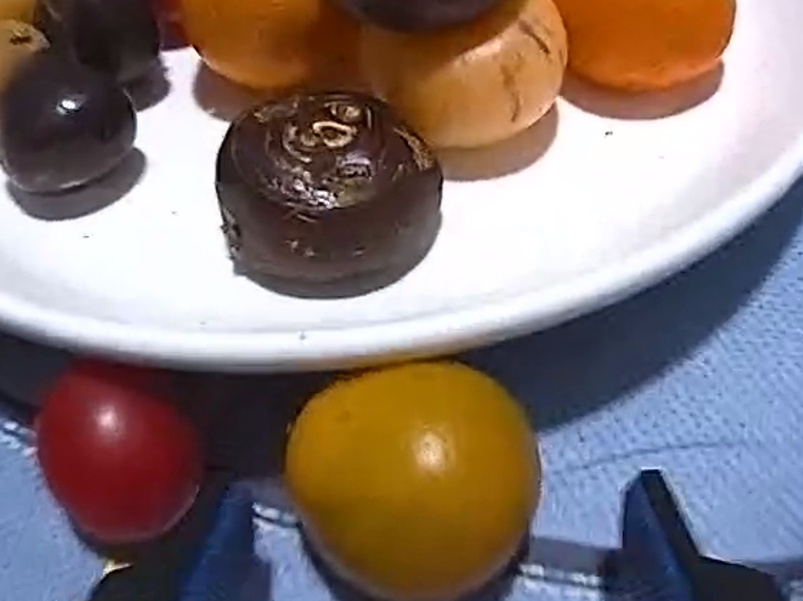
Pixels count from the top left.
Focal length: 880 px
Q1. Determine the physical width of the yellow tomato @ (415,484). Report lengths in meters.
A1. 0.036 m.

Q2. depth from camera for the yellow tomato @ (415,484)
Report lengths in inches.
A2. 4.6 in.

